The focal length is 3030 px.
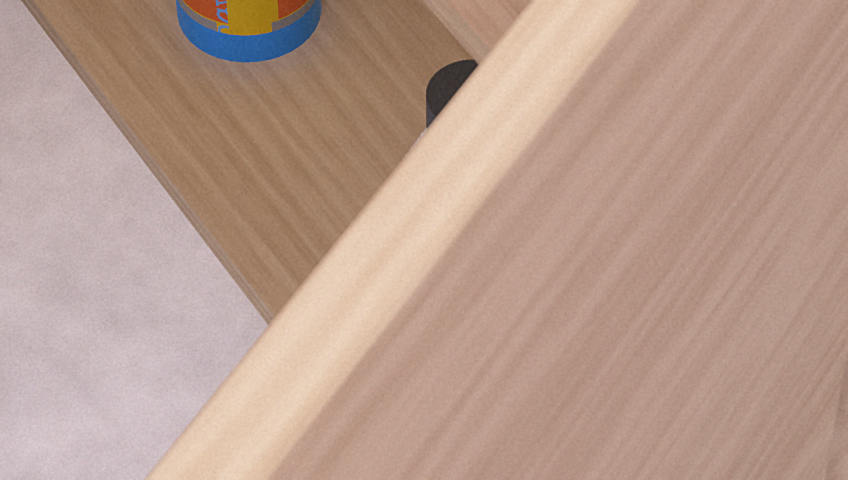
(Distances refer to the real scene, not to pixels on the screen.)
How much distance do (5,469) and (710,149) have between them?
0.558 m

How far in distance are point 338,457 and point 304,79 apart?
726 millimetres

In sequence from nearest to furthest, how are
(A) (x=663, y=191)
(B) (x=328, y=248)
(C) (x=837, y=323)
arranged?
(A) (x=663, y=191) → (C) (x=837, y=323) → (B) (x=328, y=248)

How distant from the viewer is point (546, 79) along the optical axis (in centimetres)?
44.7

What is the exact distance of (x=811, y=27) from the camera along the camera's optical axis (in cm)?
55.5

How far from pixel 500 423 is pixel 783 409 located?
0.197 m

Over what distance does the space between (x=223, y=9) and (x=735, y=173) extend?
23.50 inches

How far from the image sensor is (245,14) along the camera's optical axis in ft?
3.703

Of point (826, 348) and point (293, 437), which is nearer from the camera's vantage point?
point (293, 437)

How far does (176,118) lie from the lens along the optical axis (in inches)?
44.53

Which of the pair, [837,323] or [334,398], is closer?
[334,398]

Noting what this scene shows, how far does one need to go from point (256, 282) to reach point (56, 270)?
7.6 centimetres

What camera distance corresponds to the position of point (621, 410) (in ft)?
1.800

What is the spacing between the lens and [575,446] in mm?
531

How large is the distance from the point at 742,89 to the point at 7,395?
575 millimetres

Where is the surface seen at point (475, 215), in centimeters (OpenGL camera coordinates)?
(0.7, 0.4, -43.3)

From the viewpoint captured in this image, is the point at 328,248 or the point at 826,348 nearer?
the point at 826,348

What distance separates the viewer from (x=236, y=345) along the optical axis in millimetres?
1077

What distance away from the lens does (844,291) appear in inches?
26.61

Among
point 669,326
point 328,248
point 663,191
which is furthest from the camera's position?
point 328,248

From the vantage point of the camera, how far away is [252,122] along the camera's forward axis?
1130 millimetres

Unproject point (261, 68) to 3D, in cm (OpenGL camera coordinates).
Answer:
(-6.2, 6.5, -114.7)

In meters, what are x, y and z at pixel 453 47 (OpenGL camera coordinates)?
(0.011, 0.073, -1.154)
